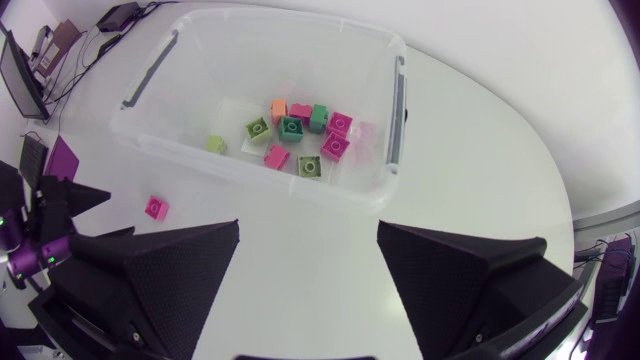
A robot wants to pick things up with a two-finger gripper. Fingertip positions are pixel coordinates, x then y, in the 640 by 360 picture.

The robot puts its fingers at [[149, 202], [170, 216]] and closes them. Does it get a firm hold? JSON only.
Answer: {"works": true}

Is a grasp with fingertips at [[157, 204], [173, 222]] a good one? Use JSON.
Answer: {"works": false, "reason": "finger_hits_object"}

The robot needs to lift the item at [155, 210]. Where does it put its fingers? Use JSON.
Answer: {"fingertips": [[150, 224], [168, 192]]}

